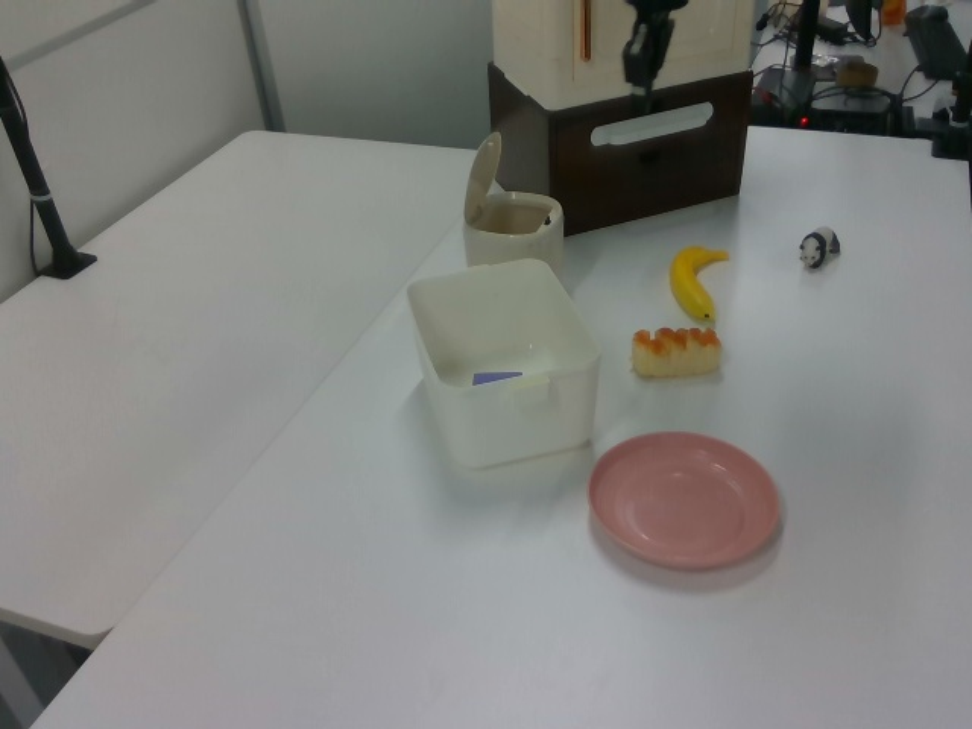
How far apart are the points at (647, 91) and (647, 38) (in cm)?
7.7
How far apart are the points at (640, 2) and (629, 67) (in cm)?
6.9
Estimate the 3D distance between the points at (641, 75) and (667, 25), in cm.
6.9
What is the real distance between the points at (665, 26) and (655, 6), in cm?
5.5
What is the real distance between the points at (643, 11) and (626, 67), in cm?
6.2
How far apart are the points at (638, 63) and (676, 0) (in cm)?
7.5
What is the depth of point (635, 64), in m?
1.037
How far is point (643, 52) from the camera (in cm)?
101.9
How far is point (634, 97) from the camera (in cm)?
110.0
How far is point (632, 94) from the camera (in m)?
1.098
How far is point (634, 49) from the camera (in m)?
1.024
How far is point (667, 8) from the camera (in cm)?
101.2
